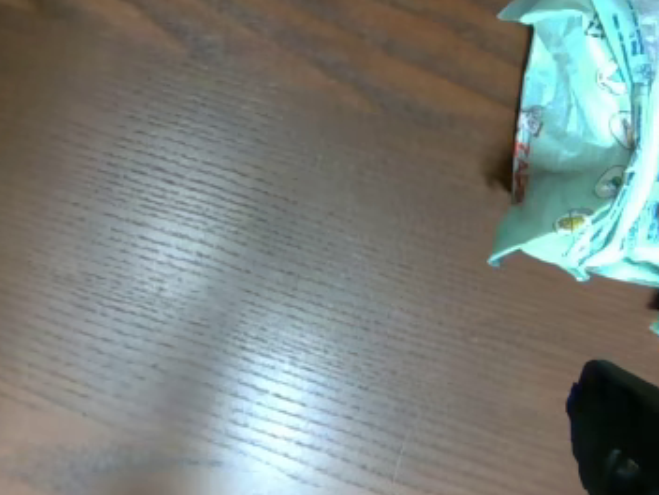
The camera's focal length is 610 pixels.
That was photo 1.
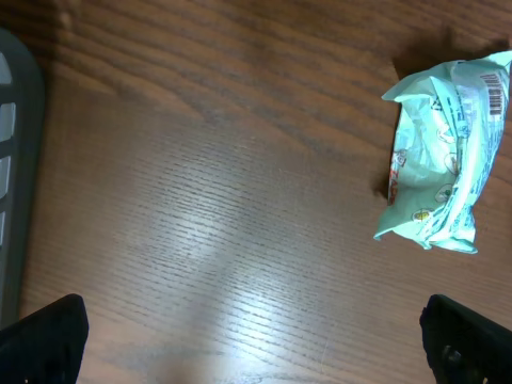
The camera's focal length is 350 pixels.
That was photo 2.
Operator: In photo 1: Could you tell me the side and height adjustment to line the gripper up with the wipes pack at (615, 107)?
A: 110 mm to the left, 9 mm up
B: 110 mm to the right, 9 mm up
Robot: B
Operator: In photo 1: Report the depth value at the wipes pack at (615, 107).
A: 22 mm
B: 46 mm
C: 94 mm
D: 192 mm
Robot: D
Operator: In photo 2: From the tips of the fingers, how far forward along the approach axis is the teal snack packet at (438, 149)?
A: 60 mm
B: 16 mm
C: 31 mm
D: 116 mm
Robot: D
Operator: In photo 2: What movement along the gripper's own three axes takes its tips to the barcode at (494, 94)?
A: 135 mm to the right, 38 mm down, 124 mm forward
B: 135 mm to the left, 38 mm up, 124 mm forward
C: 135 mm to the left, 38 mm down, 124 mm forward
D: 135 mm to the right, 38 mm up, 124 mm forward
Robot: D
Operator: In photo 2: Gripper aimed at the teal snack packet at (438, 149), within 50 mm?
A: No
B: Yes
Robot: A
